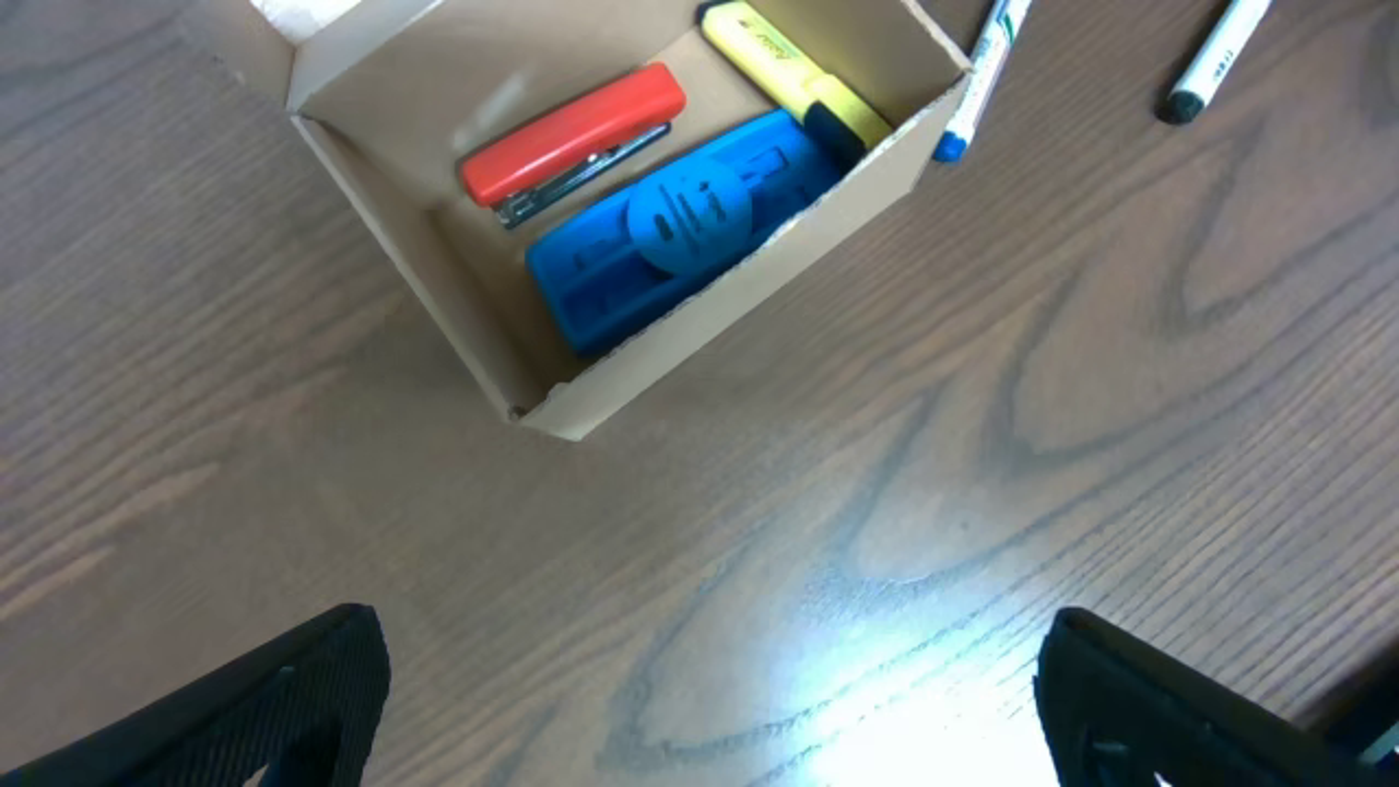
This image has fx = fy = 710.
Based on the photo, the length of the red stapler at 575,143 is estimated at 10.2 centimeters.
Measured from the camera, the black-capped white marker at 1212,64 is 31.2 centimeters away.
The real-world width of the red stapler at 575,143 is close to 3.2 centimeters.
